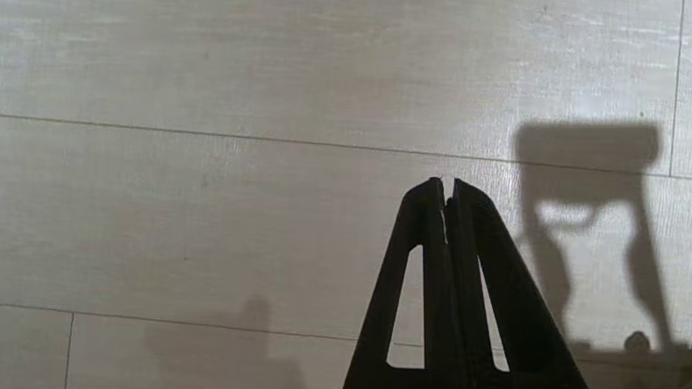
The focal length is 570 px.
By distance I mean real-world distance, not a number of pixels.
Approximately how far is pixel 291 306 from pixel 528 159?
28.6cm

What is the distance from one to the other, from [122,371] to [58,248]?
14.5 cm

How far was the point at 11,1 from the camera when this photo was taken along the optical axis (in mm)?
640

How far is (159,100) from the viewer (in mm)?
617

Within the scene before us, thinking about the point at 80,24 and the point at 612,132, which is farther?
the point at 80,24

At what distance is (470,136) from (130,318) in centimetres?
39.9

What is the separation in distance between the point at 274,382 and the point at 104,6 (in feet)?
1.413

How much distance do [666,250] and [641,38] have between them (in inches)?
8.69

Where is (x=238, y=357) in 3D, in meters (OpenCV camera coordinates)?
(-0.109, 0.167, 0.590)

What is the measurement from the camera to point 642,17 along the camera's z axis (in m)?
0.572

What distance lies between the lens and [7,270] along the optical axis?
623 millimetres

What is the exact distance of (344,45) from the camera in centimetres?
60.2

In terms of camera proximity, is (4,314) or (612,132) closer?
(612,132)

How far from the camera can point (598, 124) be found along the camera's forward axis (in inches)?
22.47

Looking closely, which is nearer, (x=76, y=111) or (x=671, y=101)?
(x=671, y=101)

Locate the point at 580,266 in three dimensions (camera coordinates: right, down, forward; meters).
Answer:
(0.241, 0.074, 0.562)

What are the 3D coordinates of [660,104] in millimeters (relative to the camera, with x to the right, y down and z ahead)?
(326, -93, 565)

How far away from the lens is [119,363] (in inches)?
23.73

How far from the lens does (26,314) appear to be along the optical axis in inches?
24.30

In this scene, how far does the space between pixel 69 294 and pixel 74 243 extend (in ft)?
0.178

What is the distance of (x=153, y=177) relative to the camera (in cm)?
61.2
